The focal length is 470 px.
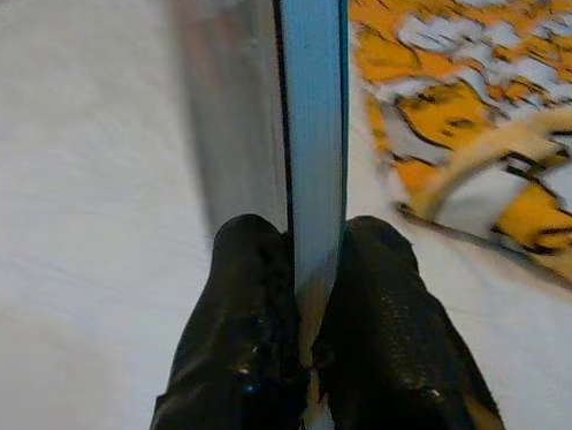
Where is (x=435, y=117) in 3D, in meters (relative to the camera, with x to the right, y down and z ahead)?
(0.166, -0.109, 0.523)

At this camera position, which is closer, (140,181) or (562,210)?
(562,210)

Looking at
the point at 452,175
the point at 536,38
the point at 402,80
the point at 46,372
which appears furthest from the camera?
the point at 536,38

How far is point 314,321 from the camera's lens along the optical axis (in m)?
0.078

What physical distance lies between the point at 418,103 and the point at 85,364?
44.0 cm

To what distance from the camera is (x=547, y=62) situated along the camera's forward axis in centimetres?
65.1

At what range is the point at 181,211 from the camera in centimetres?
41.9

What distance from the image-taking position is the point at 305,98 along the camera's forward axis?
66 mm

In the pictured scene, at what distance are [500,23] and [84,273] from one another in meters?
0.780

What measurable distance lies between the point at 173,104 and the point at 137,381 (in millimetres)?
371

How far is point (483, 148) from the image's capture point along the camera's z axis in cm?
38.5

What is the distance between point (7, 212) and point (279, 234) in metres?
0.414

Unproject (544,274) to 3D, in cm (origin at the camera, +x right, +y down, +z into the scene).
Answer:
(19.5, 4.5, 36.1)

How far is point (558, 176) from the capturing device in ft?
1.235

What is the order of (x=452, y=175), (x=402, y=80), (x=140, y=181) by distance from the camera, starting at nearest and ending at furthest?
(x=452, y=175) → (x=140, y=181) → (x=402, y=80)

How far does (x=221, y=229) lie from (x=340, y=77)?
0.038 meters

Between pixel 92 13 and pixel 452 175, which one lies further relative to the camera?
pixel 92 13

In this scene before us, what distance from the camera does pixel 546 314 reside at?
339 millimetres

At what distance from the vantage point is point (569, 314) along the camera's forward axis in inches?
13.31

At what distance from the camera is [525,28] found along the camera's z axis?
78.4cm

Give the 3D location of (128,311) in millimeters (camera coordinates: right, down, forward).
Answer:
(-115, 70, 339)

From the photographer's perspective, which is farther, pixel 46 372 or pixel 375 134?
pixel 375 134
